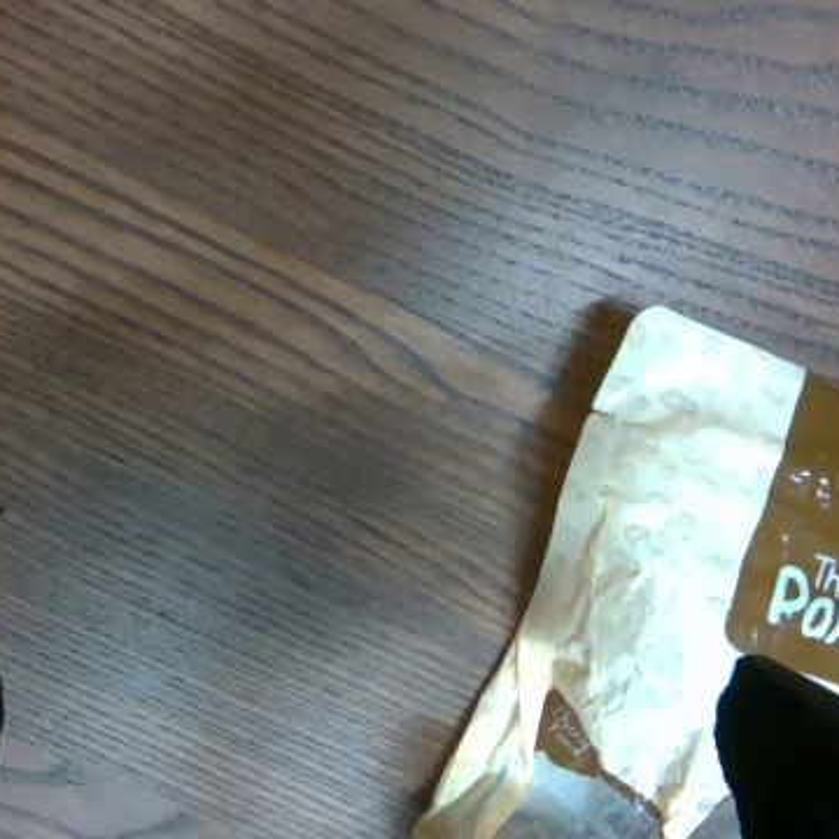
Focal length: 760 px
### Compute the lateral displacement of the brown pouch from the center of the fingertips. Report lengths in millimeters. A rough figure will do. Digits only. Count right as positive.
100

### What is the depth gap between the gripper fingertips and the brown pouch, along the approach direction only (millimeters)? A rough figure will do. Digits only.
74

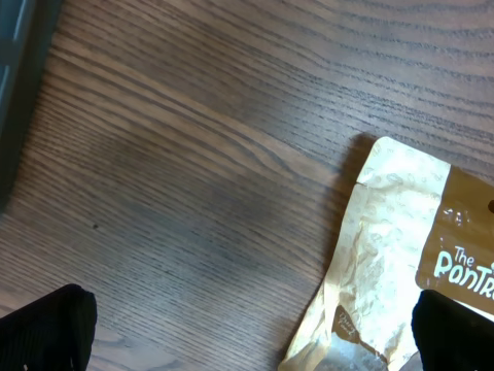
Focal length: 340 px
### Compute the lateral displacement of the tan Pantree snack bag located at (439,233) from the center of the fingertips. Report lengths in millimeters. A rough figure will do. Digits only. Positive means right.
99

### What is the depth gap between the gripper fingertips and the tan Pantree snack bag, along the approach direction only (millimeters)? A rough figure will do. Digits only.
74

